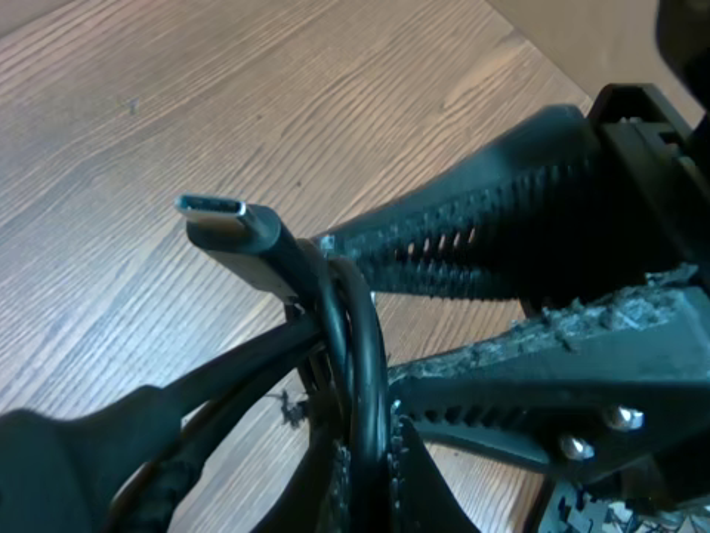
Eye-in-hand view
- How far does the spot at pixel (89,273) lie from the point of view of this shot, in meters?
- 0.453 m.
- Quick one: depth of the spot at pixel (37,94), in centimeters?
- 49.4 cm.
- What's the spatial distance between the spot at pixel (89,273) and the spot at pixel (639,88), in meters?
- 0.460 m.
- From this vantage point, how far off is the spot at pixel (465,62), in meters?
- 0.721 m.
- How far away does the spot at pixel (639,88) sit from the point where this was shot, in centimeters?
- 12.9 cm.
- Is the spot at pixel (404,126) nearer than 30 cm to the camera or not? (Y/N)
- N.
